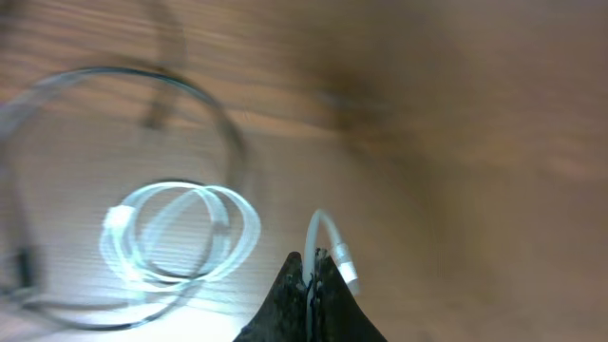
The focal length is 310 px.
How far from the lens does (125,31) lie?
0.273 metres

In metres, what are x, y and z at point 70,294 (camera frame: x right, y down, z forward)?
(-0.197, 0.107, 0.261)

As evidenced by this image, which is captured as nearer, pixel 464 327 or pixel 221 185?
pixel 221 185

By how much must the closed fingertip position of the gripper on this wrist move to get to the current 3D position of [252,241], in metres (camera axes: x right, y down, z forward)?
(-0.045, 0.032, 0.191)

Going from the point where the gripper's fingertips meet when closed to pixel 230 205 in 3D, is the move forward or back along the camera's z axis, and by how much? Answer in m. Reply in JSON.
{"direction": "forward", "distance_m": 0.189}

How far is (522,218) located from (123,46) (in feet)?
1.429

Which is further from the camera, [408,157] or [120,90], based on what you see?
[408,157]

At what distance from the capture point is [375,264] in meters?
0.304

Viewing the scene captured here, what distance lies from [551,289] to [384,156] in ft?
0.794

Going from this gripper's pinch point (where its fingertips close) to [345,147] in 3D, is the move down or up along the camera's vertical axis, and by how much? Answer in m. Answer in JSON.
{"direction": "up", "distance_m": 0.056}

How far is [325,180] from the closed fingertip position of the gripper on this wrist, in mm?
206

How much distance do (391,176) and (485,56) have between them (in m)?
0.169

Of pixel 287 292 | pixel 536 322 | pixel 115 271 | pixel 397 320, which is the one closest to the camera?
pixel 287 292

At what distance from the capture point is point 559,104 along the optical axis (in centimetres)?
34.3

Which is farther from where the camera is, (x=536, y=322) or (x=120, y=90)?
(x=536, y=322)

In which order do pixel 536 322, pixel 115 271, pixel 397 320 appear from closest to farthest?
pixel 115 271, pixel 397 320, pixel 536 322

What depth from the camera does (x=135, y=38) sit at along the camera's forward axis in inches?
10.77

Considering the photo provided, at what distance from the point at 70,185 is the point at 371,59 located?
0.300 metres

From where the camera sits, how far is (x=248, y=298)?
0.284 meters

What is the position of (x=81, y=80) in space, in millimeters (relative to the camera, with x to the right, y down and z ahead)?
(-192, -78, 266)

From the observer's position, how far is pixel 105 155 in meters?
0.268

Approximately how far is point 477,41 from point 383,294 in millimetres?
284

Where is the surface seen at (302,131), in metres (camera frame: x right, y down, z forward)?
(0.001, -0.036, 0.296)

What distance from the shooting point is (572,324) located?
33.8 centimetres

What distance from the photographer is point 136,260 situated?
27.0 centimetres

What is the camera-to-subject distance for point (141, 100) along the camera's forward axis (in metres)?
0.273

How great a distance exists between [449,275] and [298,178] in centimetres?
18.7
